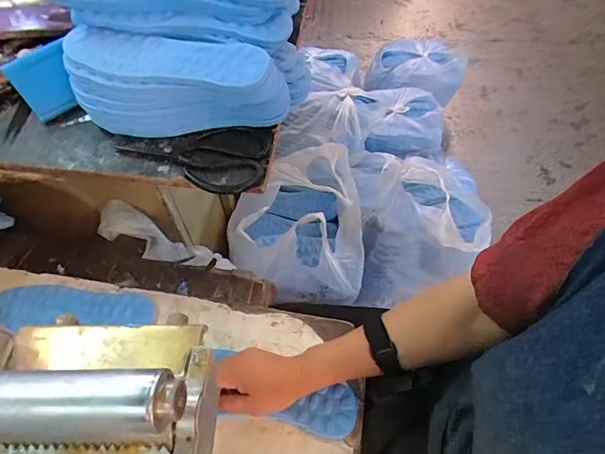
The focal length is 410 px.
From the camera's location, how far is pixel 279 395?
45.4 cm

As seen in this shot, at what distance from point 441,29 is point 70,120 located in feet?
7.564

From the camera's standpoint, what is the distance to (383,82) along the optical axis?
1588 millimetres

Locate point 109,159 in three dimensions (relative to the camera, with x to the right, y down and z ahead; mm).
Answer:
(-231, -81, 488)

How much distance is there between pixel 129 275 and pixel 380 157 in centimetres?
67.5

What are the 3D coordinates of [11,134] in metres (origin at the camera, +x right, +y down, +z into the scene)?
(-0.370, -0.118, 0.519)

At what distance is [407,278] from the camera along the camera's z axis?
891mm

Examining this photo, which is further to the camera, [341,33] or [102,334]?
[341,33]

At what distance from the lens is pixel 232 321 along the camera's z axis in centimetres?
55.7

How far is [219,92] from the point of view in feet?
1.428

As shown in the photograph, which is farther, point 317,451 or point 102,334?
point 317,451

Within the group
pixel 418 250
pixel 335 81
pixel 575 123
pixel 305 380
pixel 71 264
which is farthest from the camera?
pixel 575 123

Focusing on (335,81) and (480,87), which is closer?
(335,81)

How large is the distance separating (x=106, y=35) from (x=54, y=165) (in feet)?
0.544

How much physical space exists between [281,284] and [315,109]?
0.509m

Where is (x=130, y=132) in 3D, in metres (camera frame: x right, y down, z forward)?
(-0.215, -0.118, 0.509)

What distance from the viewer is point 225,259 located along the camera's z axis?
80.7 centimetres

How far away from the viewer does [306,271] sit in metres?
0.816

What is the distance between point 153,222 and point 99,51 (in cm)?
30.9

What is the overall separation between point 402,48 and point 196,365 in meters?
1.701

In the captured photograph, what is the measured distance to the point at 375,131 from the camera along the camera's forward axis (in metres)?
1.354

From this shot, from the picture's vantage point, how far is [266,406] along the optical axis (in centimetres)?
45.2

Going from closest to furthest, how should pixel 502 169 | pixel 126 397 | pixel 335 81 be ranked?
1. pixel 126 397
2. pixel 335 81
3. pixel 502 169
